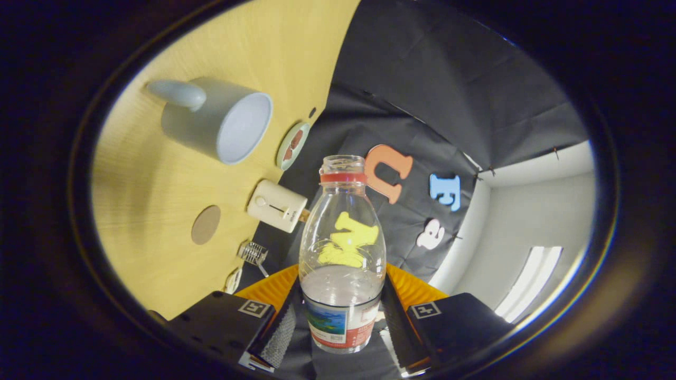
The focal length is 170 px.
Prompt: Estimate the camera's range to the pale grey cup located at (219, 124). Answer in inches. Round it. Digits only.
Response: 3

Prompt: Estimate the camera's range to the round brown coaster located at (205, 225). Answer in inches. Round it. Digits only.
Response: 9

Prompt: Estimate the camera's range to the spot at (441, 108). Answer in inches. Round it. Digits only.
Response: 29

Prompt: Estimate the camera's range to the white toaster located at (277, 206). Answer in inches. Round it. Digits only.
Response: 17

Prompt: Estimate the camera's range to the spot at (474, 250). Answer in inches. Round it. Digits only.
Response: 54

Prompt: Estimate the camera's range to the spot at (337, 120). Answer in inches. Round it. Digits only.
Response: 32

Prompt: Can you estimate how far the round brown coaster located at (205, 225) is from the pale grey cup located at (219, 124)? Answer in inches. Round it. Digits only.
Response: 10

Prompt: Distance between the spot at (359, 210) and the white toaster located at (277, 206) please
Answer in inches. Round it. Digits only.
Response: 15

